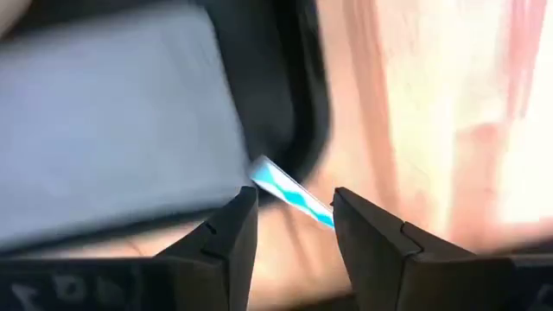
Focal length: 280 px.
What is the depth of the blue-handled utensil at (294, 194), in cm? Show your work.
True size ≈ 2.1 cm
Edge pixels: (287, 204), (302, 185)
Size in the image = √((302 − 287)² + (204 − 185)²) = 24 px
Distance from the camera = focal length × true size / size in the image = 280 × 2.1 / 24 = 24.5 cm
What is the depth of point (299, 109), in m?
0.21
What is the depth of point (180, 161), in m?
0.22
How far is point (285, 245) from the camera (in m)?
0.29
